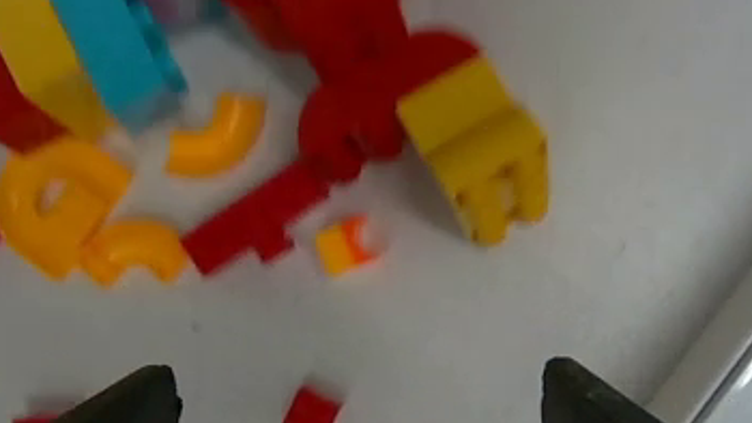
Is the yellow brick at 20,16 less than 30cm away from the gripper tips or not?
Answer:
Yes.
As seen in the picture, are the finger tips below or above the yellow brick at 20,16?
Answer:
Below.
